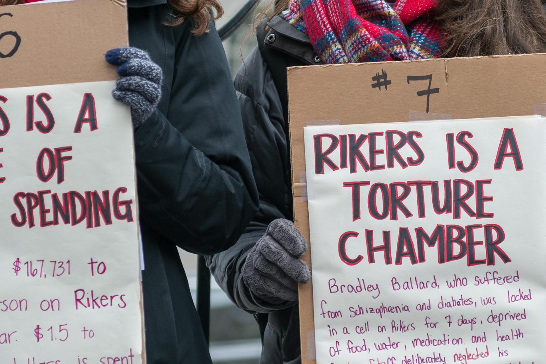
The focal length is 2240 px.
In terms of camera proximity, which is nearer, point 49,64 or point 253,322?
point 49,64

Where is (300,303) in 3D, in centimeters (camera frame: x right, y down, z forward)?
(5, 23, 427)

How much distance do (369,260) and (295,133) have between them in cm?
29

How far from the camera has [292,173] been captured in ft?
14.1

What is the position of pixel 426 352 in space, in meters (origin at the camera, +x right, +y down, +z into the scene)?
(0.29, 0.33, 4.26)

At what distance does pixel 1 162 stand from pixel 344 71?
681 mm

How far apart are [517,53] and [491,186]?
75cm

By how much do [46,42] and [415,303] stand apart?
0.86 m

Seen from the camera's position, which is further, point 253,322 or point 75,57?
point 253,322

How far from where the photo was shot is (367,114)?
4.34 m

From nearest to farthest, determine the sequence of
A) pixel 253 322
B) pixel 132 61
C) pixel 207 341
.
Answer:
1. pixel 132 61
2. pixel 207 341
3. pixel 253 322

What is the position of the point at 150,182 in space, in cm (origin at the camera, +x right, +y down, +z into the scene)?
(-23, 0, 428)

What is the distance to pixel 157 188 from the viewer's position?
14.1 feet

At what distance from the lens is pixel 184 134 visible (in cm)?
456

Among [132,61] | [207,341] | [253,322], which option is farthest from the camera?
[253,322]

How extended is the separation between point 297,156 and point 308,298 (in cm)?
28

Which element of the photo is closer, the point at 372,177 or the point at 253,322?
the point at 372,177

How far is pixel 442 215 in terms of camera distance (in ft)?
14.1

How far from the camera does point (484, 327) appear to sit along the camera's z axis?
4.24 meters

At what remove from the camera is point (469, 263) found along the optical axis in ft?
14.0

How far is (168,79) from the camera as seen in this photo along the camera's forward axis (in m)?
4.57

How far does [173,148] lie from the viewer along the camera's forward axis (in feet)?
14.0

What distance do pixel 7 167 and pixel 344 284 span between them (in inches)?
26.6
